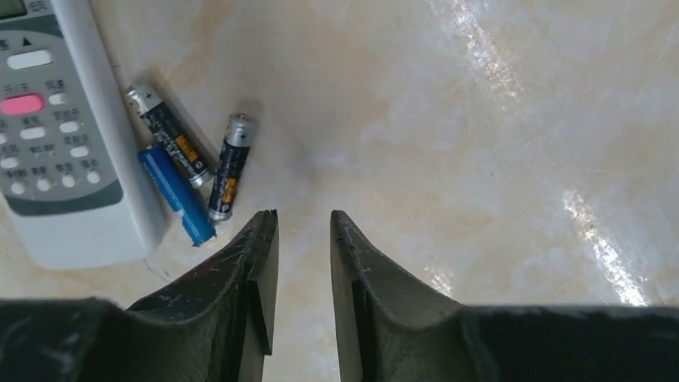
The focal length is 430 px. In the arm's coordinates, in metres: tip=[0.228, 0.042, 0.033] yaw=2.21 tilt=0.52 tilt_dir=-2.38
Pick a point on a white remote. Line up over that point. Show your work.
White remote: pixel (23, 88)
Going straight down, the gripper lands at: (306, 192)
Error right in the image ≈ -0.092 m
Error up in the image ≈ 0.044 m
Image right, in the arm's axes = (cos(yaw), sin(yaw)) = (cos(2.21), sin(2.21)) = (-0.597, 0.803)
Image up, in the arm's axes = (-sin(yaw), cos(yaw)) = (-0.803, -0.597)
Move = error right * image right + error up * image up = -0.092 * (-0.597, 0.803) + 0.044 * (-0.803, -0.597) = (0.020, -0.100) m
Goal = tip + move = (0.228, 0.042) + (0.020, -0.100) = (0.248, -0.058) m
Distance to move = sqrt(0.020^2 + (-0.100)^2) = 0.102 m
Already lined up (within 0.02 m)? 0.102 >= 0.02, so no
